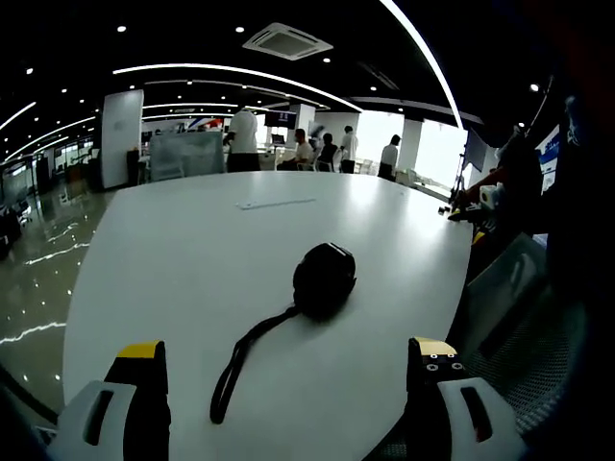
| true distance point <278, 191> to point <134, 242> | 554 millimetres |
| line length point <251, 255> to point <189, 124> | 6965 millimetres |
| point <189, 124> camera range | 5072 millimetres |
